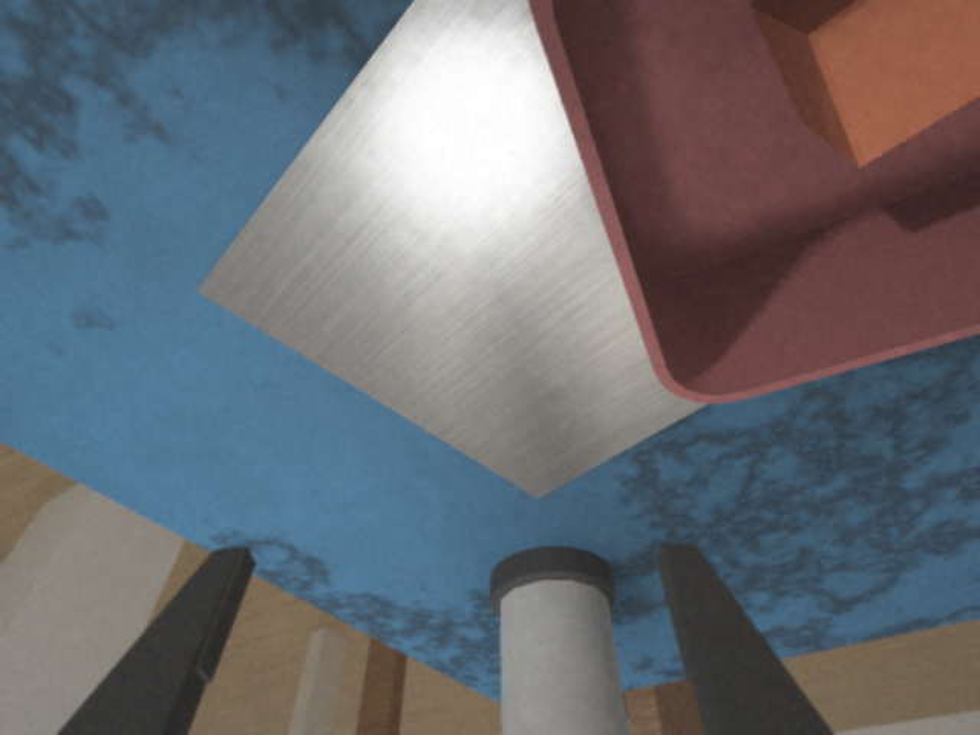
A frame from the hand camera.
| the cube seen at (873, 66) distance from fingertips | 6 in |
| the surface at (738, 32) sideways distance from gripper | 3 in right |
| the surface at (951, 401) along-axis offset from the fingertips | 6 in |
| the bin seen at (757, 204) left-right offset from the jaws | 4 in right |
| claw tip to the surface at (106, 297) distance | 9 in |
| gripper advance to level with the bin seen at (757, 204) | 6 in |
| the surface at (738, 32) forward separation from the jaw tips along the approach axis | 5 in |
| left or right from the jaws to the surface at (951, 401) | right |
